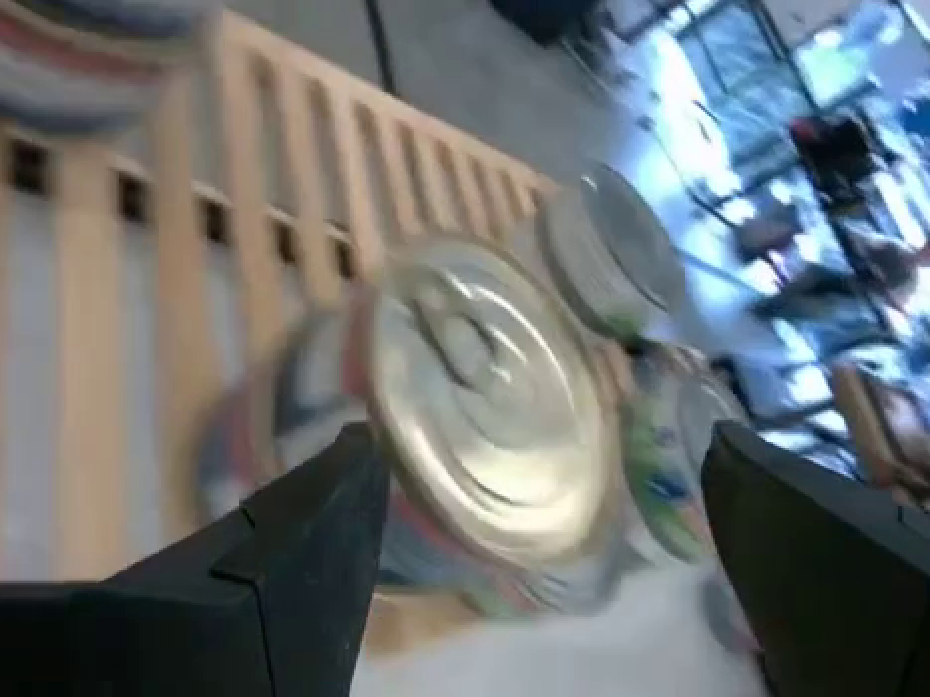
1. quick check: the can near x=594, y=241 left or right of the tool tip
right
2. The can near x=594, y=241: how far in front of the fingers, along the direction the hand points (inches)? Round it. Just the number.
8
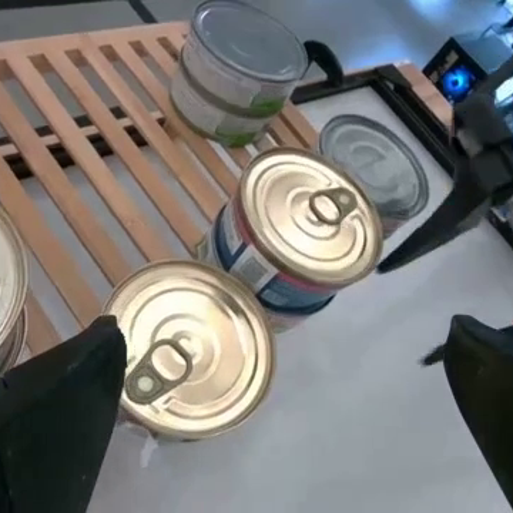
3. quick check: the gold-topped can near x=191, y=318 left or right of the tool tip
left
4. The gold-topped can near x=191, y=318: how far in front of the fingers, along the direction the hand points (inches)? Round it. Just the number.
4
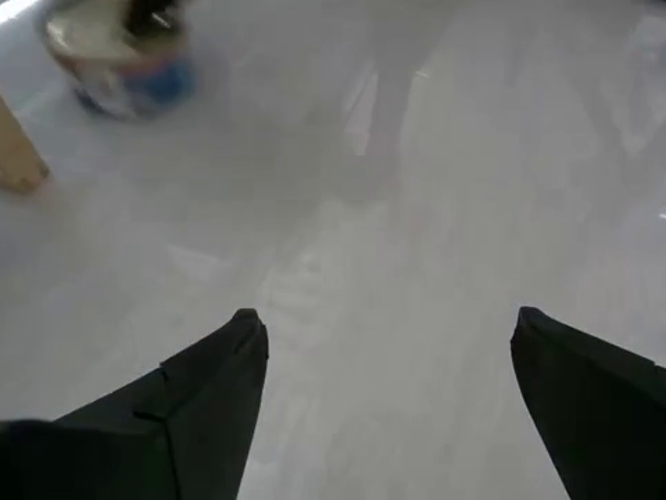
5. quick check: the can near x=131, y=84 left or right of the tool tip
left
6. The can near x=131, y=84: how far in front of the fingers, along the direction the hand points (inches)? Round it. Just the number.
8
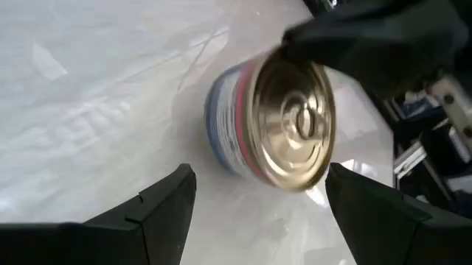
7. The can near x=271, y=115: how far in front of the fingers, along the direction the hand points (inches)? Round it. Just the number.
1
